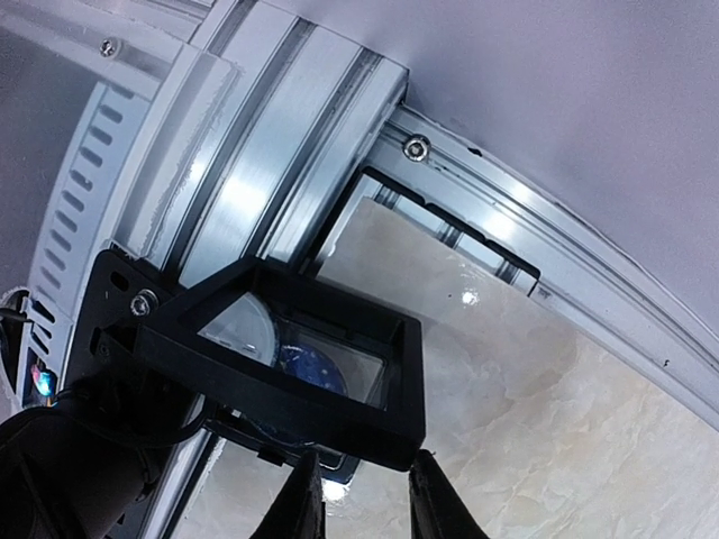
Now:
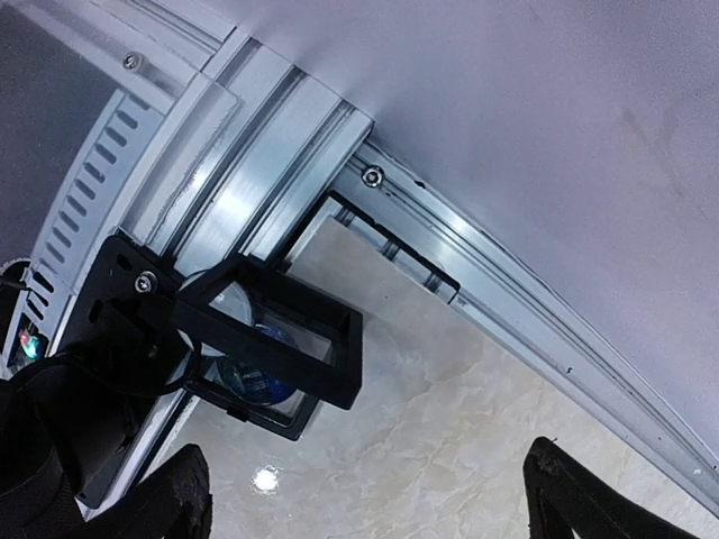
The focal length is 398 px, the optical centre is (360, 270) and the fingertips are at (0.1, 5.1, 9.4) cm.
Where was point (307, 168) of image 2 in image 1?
[330, 141]
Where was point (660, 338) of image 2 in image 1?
out of view
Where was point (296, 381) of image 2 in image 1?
[328, 438]
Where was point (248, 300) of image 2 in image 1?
[269, 315]
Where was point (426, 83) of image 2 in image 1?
out of view
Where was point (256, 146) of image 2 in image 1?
[263, 119]
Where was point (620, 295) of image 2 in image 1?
out of view
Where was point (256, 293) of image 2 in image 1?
[279, 305]
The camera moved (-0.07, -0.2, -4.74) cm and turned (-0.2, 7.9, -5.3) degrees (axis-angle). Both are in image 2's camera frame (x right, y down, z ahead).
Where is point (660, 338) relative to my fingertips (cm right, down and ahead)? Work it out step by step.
Same point in image 1: out of view, so can't triangulate
Depth by eye ≈ 16.6 cm
Right of the camera ≈ 15.8 cm
Down from the camera ≈ 3.6 cm
From the fingertips = (right, down, depth) − fingertips = (15.8, 3.6, 16.6) − (0.1, 5.1, 9.4) = (15.7, -1.5, 7.2) cm
Between the fingers? no
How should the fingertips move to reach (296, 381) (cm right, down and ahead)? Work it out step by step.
Same point in image 1: (328, 438)
Lens distortion: small
Without the rotation = (328, 438) rotated by (0.2, -7.9, 5.3) degrees = (256, 434)
Disparity in y = 434 − 381 = 53 px
Pixels from centre = 434 − 270 = 164 px
Depth = (focal length × move down − pixels from centre × move ahead) ÷ disparity = (398 × (-0.2) − 164 × (-4.74)) ÷ 53 = (-79.6 − (-777.36)) ÷ 53 = 697.76 ÷ 53 = 13.2 cm
Right of the camera = (x − centre x) × depth ÷ focal length = (296 − 360) × 13.2 ÷ 398 = -2.1 cm
Down from the camera = (y − centre y) × depth ÷ focal length = (381 − 270) × 13.2 ÷ 398 = 3.7 cm
From the fingertips = (right, down, depth) − fingertips = (-2.1, 3.7, 13.2) − (0.1, 5.1, 9.4) = (-2.2, -1.4, 3.8) cm
Between the fingers? no
